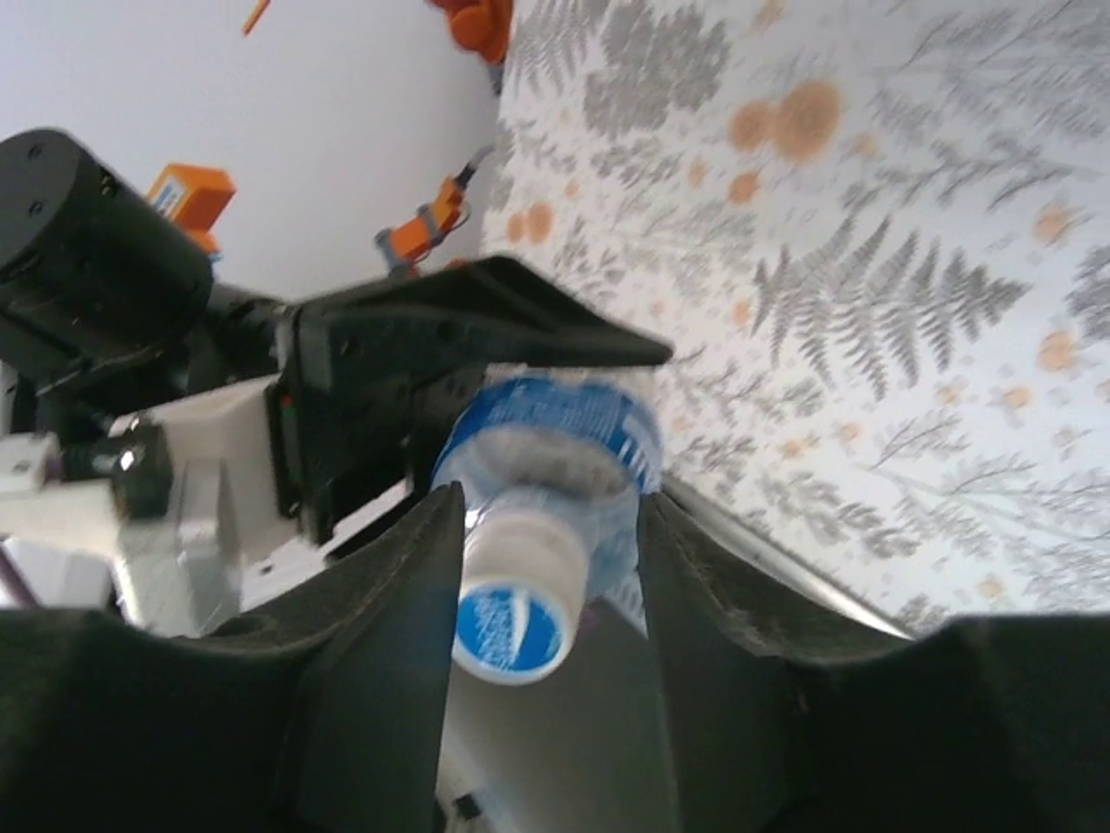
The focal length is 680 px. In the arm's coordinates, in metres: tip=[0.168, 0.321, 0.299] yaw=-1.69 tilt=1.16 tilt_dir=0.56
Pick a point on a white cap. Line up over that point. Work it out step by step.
White cap: pixel (515, 599)
Spot straight below the gripper: (1059, 432)
Gap right in the picture ≈ 0.002 m
Gap up in the picture ≈ -0.020 m
Picture right, in the arm's axes = (cos(yaw), sin(yaw)) = (cos(-1.69), sin(-1.69)) = (-0.119, -0.993)
Picture up, in the arm's axes = (-sin(yaw), cos(yaw)) = (0.993, -0.119)
Move = gap right * picture right + gap up * picture up = 0.002 * (-0.119, -0.993) + (-0.020) * (0.993, -0.119) = (-0.020, 0.000) m
Target = tip + move = (0.168, 0.321) + (-0.020, 0.000) = (0.148, 0.321) m
Distance to move = sqrt((-0.020)^2 + 0.000^2) = 0.02000 m
Lined up already (within 0.02 m)? 0.02000 >= 0.02, so no
